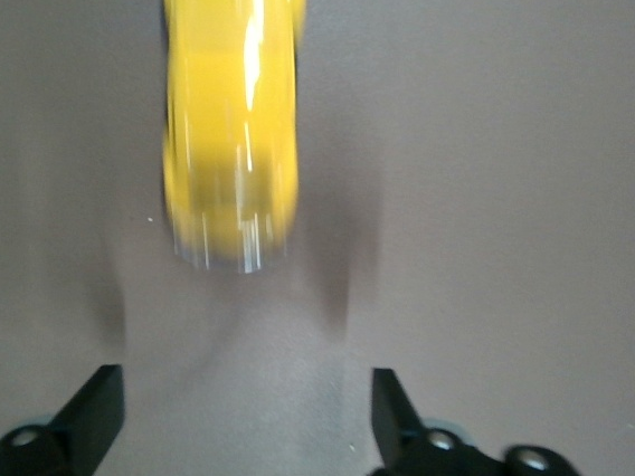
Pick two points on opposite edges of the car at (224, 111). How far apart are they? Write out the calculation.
Real size ≈ 4.1 cm
Edge pixels: (168, 111), (294, 111)
Apparent size = 294 - 168 = 126 px
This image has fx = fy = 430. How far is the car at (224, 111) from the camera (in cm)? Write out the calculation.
Depth = focal length * real size / apparent size = 430 * 4.1 / 126 = 14.0 cm
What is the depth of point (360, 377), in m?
0.178
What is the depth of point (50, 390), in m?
0.167
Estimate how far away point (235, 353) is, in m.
0.172
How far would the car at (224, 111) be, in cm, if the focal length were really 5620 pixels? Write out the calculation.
Depth = focal length * real size / apparent size = 5620 * 4.1 / 126 = 182.9 cm
